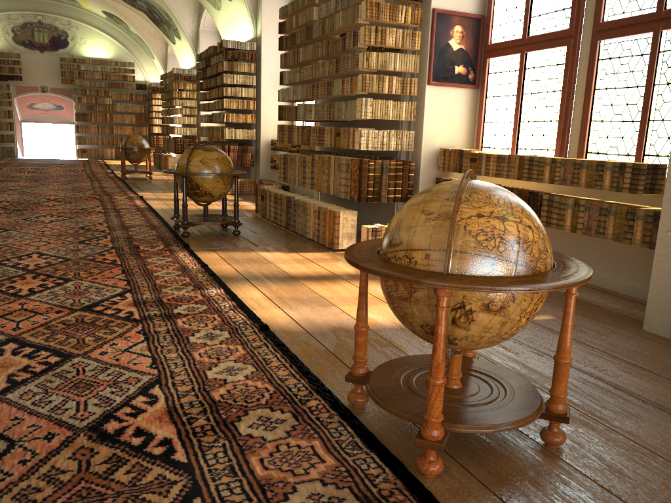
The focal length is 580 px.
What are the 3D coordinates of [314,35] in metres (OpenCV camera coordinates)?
(-0.34, -3.61, 9.19)

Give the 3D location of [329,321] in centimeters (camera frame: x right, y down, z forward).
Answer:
(-5, 51, 508)

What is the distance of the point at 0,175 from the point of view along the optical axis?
17791mm

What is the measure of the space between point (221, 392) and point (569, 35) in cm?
585

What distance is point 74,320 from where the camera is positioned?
4.79 metres

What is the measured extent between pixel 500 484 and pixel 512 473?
0.43 feet

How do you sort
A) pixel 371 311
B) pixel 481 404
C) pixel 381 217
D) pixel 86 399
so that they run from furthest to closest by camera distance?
pixel 381 217 → pixel 371 311 → pixel 86 399 → pixel 481 404

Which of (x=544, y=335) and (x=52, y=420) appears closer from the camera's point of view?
(x=52, y=420)

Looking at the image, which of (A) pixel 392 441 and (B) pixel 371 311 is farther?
(B) pixel 371 311

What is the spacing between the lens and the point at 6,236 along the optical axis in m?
8.26

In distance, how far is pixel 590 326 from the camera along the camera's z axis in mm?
5205

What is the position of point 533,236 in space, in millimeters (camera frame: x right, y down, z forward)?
(945, -129, 2780)

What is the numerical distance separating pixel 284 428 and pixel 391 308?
2.87 ft

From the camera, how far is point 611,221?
225 inches

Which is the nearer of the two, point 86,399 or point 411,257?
point 411,257

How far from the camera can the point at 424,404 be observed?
9.91ft

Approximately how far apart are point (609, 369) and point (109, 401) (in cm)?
341

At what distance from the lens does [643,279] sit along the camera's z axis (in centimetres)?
616

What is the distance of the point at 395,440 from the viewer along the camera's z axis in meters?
3.12

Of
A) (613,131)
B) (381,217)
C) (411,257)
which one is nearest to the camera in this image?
(411,257)

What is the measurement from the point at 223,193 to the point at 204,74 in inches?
355

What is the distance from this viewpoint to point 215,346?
4.33m

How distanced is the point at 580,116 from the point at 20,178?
52.6ft
